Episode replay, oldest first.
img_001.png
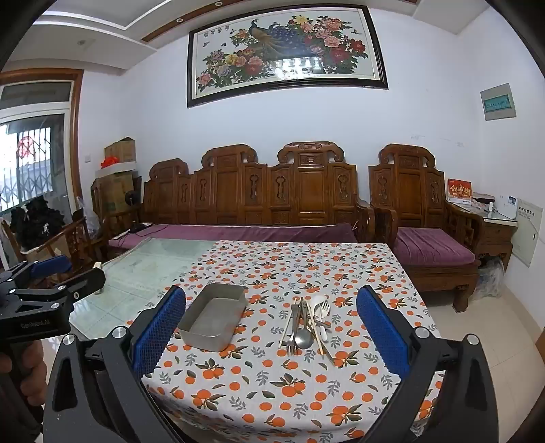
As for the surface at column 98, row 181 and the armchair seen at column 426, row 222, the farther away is the surface at column 98, row 181.
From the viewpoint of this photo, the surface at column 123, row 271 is 31 inches away.
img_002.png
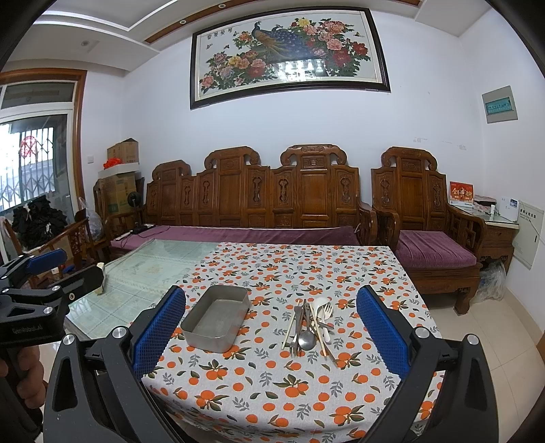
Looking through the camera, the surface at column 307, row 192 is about 63 inches away.
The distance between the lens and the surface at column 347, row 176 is 59 inches.
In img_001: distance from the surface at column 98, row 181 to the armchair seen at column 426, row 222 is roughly 121 inches
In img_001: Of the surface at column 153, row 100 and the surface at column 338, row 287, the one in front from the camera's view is the surface at column 338, row 287.
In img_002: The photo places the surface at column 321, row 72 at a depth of 52 inches.
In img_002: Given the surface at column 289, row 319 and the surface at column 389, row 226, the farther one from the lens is the surface at column 389, row 226.
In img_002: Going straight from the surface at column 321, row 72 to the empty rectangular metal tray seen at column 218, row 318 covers 72 inches.
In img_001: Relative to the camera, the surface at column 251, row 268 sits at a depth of 31 inches.
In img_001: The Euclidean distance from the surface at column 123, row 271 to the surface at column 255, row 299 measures 26 inches.
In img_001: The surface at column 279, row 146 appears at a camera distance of 63 inches.
